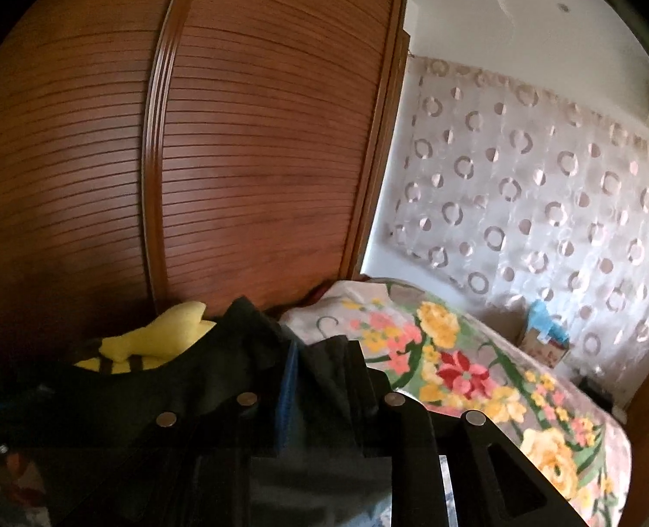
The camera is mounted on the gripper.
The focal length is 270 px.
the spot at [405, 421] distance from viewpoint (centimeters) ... 6.4
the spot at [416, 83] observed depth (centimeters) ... 154.9
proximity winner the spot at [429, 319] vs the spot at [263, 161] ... spot at [263, 161]
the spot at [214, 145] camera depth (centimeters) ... 54.2
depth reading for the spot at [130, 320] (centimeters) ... 54.0
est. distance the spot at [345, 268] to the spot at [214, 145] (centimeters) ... 75.1
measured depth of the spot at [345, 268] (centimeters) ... 115.3
